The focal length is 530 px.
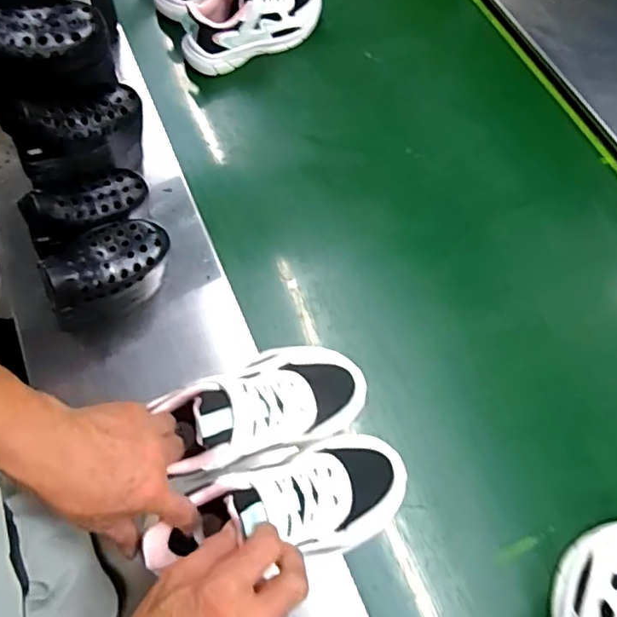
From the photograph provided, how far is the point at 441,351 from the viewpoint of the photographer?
2.135 feet

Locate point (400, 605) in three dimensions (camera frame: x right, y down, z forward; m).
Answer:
(0.082, 0.274, 0.600)

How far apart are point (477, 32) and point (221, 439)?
2.361 feet

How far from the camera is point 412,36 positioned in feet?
2.613

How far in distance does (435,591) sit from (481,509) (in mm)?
90

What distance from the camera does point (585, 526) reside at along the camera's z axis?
2.061ft

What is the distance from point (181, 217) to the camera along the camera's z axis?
24.65 inches

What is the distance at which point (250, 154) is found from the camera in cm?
71.4

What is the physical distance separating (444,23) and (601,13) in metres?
0.226

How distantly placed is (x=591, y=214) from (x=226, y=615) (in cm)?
61.8

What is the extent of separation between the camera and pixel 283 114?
0.730m

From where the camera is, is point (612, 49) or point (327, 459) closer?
point (327, 459)

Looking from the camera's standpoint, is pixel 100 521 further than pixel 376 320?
No

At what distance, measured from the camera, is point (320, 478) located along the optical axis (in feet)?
1.701

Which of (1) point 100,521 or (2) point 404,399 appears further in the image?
(2) point 404,399

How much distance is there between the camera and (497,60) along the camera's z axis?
2.598 feet

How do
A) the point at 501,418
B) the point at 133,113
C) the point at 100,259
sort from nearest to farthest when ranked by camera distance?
1. the point at 100,259
2. the point at 133,113
3. the point at 501,418

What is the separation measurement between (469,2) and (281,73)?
0.344 m

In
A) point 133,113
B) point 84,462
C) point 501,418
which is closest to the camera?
point 84,462

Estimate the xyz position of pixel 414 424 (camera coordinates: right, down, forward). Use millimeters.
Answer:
(109, 115, 628)

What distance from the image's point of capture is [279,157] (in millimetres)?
714

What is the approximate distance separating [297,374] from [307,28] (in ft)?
1.692

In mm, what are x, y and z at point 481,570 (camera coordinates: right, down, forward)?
(164, 245, 614)
